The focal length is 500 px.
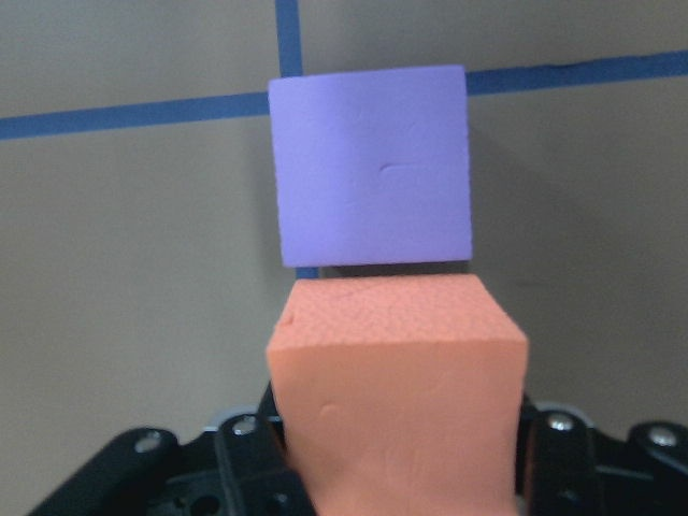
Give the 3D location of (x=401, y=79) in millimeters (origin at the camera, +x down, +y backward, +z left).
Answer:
(-54, -154, -15)

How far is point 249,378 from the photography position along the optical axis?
0.768 ft

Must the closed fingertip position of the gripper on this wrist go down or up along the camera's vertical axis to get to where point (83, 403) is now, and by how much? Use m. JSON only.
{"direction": "down", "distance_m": 0.033}

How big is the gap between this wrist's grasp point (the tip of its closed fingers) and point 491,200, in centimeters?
9.7

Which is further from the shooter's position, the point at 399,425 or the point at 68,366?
the point at 68,366

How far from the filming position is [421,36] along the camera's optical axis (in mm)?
211

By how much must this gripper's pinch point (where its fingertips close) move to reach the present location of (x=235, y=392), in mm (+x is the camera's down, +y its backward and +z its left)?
(25, -76, 66)

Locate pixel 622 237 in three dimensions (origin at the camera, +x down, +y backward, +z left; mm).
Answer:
(-8, -212, -114)

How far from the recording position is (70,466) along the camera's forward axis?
0.25 meters

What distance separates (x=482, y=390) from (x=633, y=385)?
14.4 centimetres

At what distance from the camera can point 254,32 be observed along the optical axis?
0.712 ft

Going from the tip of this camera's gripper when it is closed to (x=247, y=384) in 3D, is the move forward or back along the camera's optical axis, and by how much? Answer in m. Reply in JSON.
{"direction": "forward", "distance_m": 0.075}

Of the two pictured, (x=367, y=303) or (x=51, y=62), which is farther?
(x=51, y=62)

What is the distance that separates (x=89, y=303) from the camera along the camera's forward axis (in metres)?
0.24

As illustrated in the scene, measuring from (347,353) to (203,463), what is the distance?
3.7cm

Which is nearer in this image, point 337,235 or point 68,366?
point 337,235

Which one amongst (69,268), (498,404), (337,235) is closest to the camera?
(498,404)

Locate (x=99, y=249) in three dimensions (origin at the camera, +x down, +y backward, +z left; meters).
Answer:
(-0.003, -0.234, 0.118)

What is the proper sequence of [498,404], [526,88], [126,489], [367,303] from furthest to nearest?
[526,88] → [367,303] → [498,404] → [126,489]

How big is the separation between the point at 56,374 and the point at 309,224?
167 mm

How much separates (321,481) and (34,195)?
200 millimetres

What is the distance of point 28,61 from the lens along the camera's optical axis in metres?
0.23

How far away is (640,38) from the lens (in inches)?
7.99

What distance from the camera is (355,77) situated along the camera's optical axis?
15.5 cm

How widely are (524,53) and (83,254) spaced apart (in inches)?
8.49

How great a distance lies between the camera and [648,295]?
0.21 m

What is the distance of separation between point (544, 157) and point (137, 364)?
207mm
